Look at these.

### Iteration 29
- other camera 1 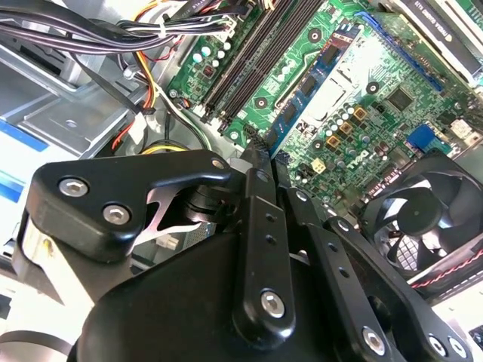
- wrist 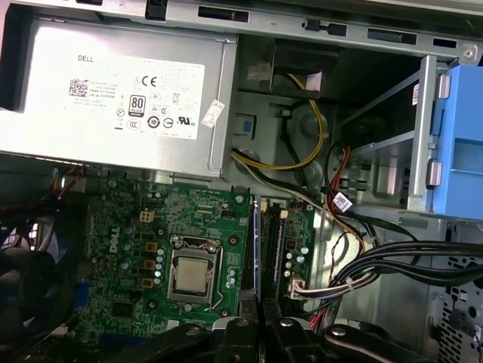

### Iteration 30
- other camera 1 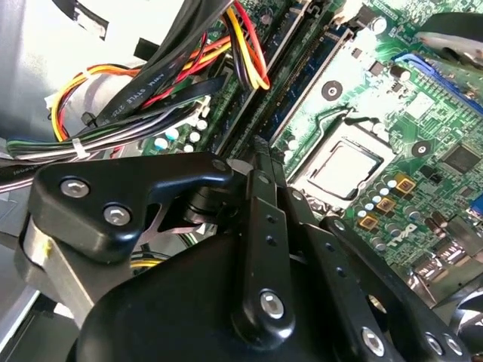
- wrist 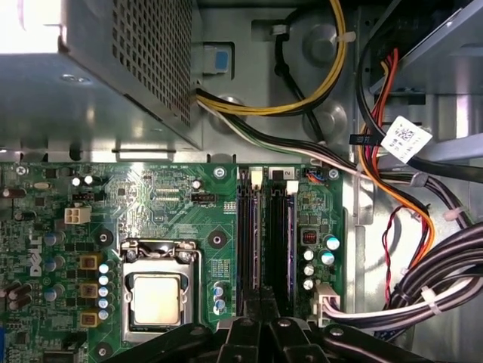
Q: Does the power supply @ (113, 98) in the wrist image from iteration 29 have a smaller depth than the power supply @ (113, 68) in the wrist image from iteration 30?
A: No.
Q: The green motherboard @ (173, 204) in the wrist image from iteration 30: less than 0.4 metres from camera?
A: Yes.
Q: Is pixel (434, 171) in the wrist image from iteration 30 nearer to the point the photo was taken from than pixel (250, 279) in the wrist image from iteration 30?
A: Yes.
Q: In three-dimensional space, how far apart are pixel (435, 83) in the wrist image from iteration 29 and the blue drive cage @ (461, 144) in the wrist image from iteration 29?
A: 0.036 metres.
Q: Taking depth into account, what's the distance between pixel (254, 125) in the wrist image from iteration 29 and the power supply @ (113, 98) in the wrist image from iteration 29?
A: 0.176 metres.
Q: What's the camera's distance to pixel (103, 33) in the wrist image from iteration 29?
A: 0.167 metres.
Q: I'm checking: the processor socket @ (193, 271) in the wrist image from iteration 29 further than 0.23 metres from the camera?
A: Yes.
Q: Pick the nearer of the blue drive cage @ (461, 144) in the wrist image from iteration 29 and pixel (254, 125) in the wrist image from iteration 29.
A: The blue drive cage @ (461, 144) in the wrist image from iteration 29.
